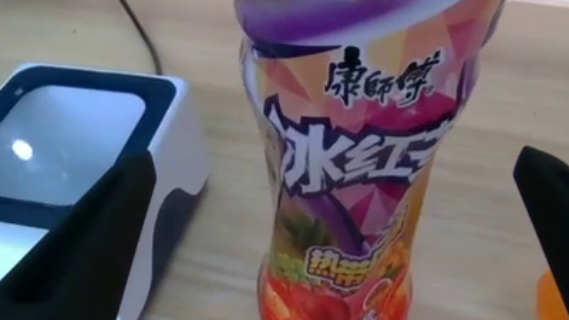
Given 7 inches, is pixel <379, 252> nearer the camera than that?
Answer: yes
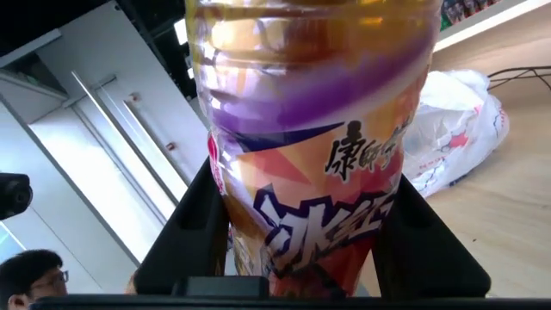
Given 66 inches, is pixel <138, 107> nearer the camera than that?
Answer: no
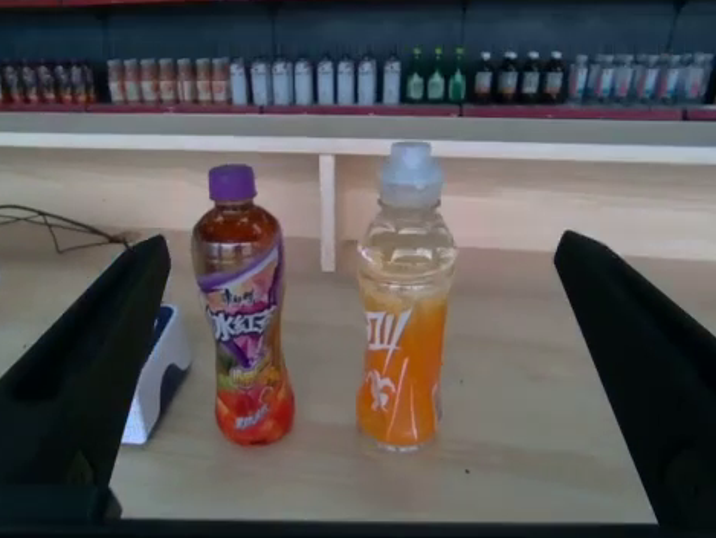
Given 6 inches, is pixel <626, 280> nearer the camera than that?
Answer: yes
